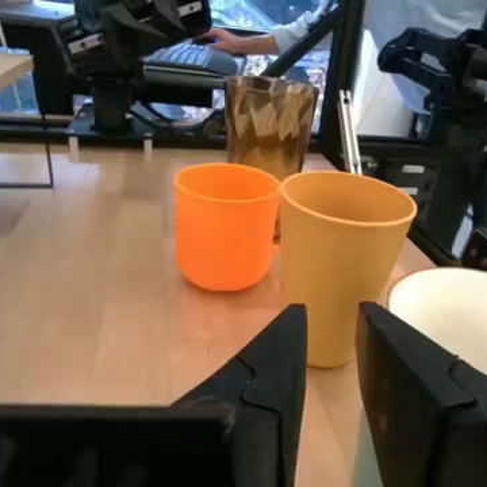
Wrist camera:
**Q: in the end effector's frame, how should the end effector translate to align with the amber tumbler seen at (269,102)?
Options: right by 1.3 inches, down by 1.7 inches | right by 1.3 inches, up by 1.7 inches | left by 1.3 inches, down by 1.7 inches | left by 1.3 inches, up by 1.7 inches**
left by 1.3 inches, up by 1.7 inches

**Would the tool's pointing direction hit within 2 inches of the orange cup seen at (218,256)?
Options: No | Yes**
No

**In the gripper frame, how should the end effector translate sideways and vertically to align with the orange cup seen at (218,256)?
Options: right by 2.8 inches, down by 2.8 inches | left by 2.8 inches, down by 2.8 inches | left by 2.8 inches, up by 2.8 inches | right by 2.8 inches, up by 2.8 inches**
left by 2.8 inches, down by 2.8 inches

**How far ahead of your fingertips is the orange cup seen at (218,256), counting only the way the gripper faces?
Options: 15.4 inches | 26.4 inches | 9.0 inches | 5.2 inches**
9.0 inches

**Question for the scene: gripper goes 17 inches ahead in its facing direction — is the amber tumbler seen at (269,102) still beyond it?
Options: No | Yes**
No

